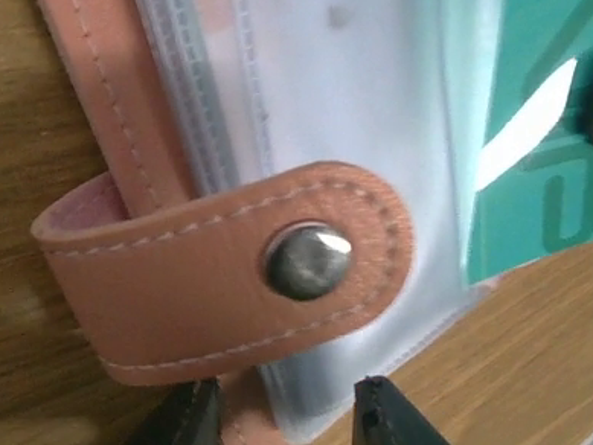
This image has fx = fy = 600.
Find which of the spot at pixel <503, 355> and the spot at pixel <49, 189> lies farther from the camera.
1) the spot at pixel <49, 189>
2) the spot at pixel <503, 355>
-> 2
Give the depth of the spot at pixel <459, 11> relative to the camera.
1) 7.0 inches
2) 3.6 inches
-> 2
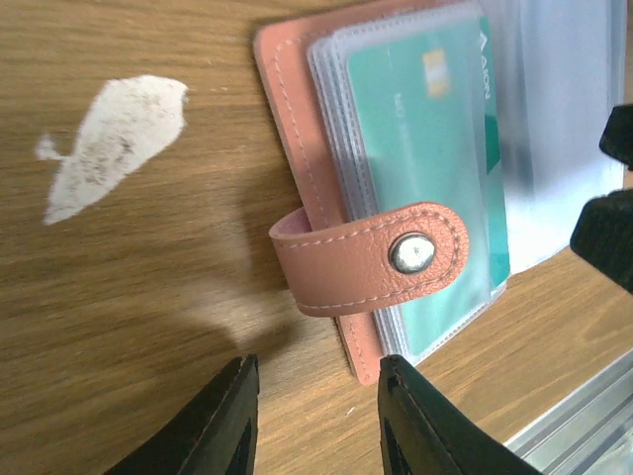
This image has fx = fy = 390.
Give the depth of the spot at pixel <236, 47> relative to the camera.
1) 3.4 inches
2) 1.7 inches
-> 1
